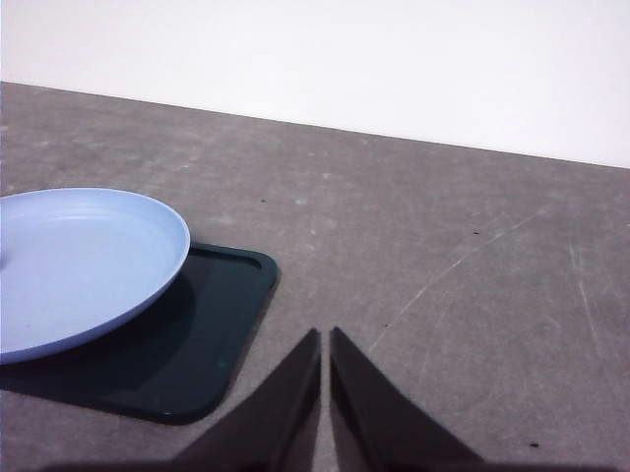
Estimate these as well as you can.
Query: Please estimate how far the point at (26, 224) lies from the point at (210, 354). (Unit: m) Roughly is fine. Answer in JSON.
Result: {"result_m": 0.21}
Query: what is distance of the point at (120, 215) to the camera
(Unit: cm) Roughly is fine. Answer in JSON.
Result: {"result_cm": 38}
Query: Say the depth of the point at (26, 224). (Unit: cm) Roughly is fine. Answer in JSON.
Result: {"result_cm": 36}
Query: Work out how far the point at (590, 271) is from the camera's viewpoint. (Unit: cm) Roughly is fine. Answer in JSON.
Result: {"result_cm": 42}
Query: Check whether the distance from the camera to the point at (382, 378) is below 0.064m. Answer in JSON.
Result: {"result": false}
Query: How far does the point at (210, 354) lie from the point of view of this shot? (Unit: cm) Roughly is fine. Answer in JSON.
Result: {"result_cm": 28}
